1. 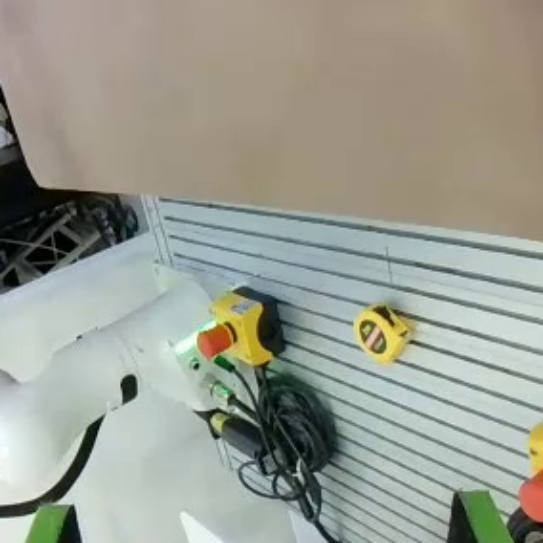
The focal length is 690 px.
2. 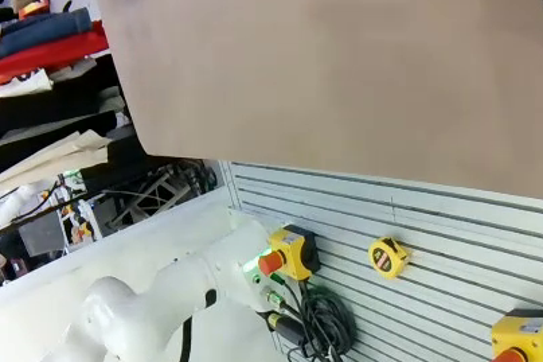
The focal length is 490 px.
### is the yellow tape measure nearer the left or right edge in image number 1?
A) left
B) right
B

